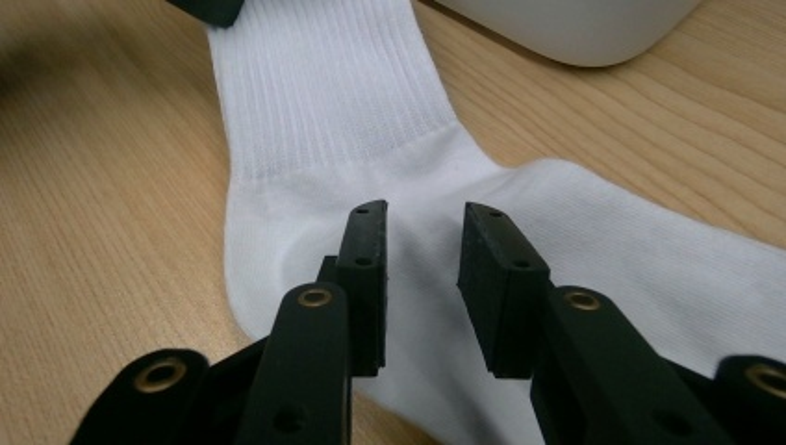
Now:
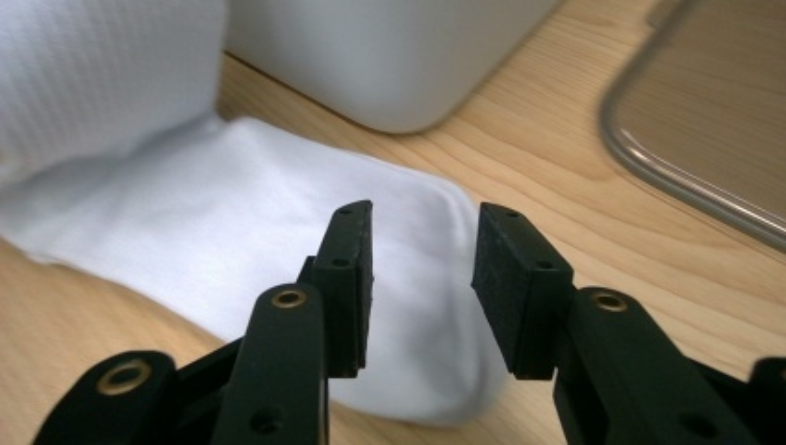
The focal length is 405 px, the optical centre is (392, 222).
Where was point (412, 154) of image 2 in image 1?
[598, 93]
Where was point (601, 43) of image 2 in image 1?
out of view
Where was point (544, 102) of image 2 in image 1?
[768, 42]
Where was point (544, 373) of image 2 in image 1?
on the gripper
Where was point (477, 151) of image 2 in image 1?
[681, 94]
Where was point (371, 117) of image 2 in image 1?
[558, 44]
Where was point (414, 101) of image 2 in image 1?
[623, 23]
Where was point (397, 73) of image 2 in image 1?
out of view
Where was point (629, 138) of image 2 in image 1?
out of view
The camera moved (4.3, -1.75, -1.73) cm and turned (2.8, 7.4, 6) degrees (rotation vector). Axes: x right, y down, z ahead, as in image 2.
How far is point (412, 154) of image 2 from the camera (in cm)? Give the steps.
Same point in image 1: (598, 93)
Lens distortion: small
Corrected for the turn = (598, 93) rotated by (-2.8, -7.4, -6) degrees = (521, 104)
Parallax in x = 521 - 412 = 109 px
Pixels from centre = 521 - 392 = 129 px
Depth = (focal length * move right - pixels from centre * move ahead) / parallax = (405 * 4.3 - 129 * (-1.73)) / 109 = (1741.5 - (-223.17)) / 109 = 1964.67 / 109 = 18.0 cm
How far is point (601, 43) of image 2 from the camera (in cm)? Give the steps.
Same point in image 1: out of view, so can't triangulate
Estimated depth: about 21.2 cm
